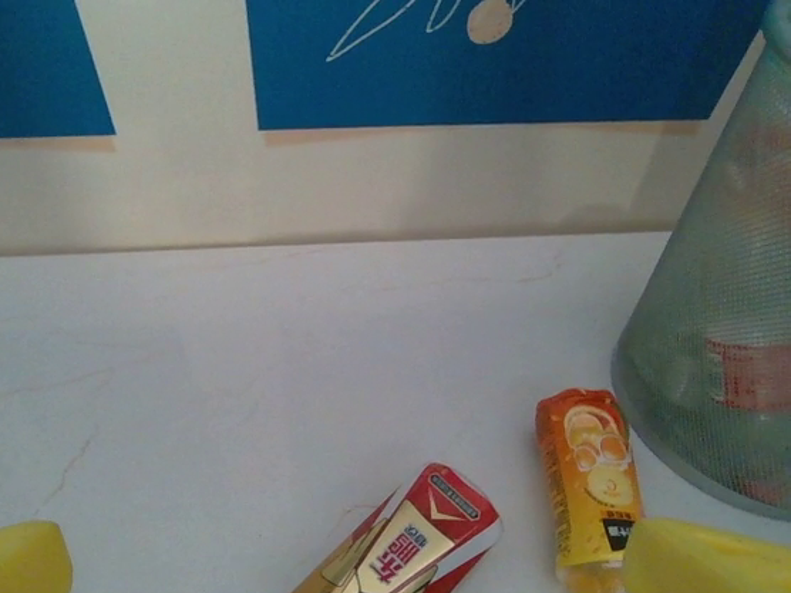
The sideways and vertical offset from the gripper's axis to the red-and-gold bottle at x=393, y=569 is 2.9cm right and 18.1cm down.
The distance separating the orange bottle at x=588, y=477 from the fingertips is 31.5cm.
The forward offset of the red-and-gold bottle at x=393, y=569 from the gripper's fingertips along the tool axis is 15.9cm.
